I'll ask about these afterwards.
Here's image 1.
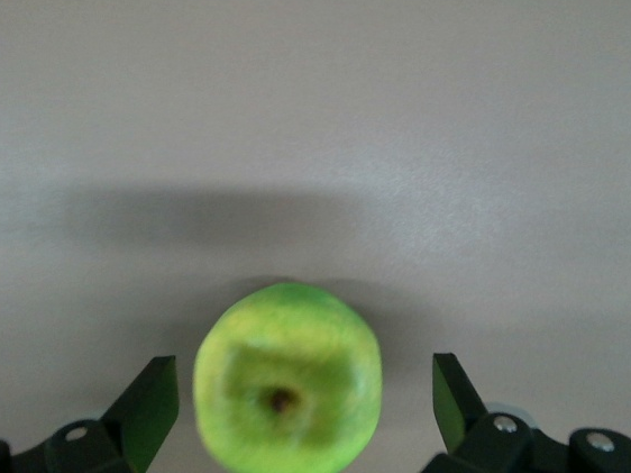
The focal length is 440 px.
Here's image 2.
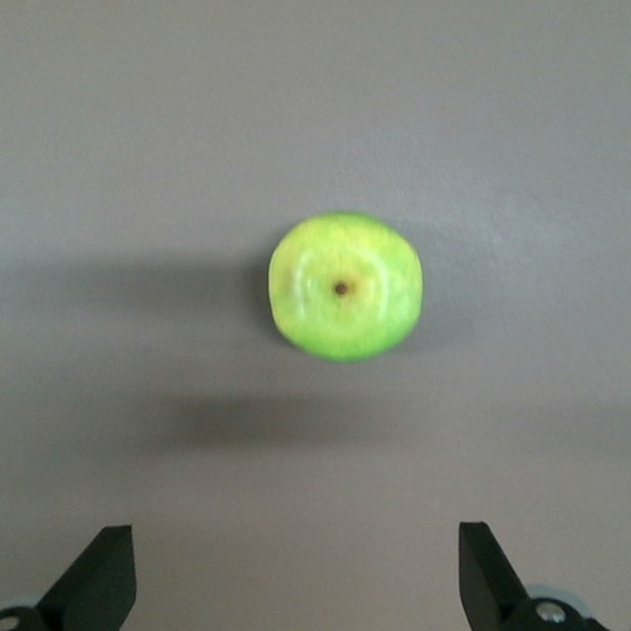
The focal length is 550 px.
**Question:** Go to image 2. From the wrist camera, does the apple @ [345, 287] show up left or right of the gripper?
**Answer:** Right!

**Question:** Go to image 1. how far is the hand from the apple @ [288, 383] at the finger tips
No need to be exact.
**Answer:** 0.01 meters.

